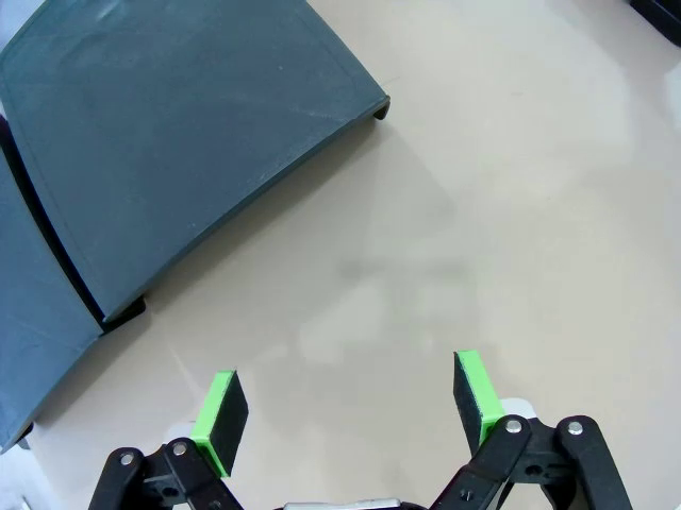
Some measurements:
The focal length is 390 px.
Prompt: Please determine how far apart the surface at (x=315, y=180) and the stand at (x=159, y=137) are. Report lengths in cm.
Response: About 10.8 centimeters.

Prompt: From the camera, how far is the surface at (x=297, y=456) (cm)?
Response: About 24.2 centimeters.

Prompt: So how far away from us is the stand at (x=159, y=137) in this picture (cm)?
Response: Maybe 19.8 centimeters.

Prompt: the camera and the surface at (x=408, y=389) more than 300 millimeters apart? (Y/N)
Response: N

